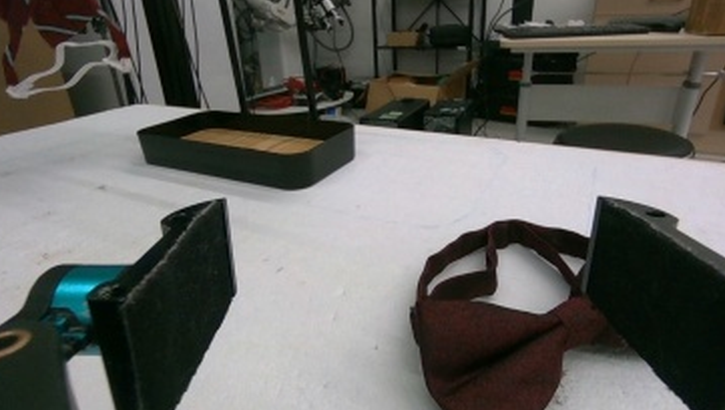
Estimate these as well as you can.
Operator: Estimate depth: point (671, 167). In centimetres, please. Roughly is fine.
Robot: Approximately 35 centimetres.
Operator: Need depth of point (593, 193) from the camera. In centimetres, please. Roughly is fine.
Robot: That's 31 centimetres.
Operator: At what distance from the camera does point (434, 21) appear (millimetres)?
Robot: About 3167 millimetres from the camera.
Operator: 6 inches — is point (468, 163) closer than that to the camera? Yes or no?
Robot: No
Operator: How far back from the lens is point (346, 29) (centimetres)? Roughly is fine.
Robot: I'd say 337 centimetres.
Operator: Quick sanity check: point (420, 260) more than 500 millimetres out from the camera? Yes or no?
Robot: No
